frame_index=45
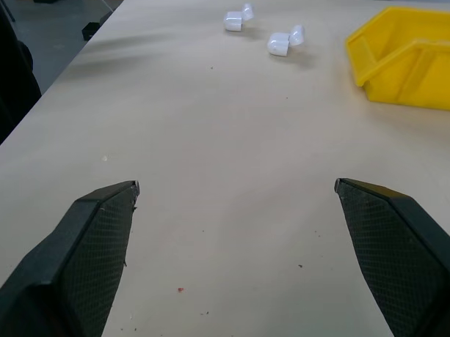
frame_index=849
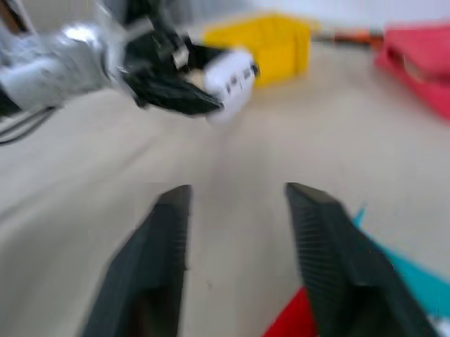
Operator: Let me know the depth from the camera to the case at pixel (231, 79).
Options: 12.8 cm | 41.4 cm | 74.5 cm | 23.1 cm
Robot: 23.1 cm
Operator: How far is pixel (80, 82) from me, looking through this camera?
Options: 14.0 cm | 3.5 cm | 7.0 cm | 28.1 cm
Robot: 28.1 cm
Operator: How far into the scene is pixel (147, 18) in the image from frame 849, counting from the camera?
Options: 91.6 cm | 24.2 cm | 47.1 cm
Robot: 24.2 cm
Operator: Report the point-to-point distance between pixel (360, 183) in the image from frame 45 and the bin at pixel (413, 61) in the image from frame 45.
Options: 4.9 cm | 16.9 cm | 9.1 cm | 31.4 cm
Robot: 31.4 cm
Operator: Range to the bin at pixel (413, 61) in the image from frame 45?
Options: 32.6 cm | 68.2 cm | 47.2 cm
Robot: 32.6 cm
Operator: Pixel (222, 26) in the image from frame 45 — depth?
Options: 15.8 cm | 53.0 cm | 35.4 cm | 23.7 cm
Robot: 53.0 cm
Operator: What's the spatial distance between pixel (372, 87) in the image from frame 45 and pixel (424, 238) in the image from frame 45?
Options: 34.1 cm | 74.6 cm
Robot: 34.1 cm
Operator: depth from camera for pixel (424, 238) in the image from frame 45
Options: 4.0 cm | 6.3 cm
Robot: 6.3 cm
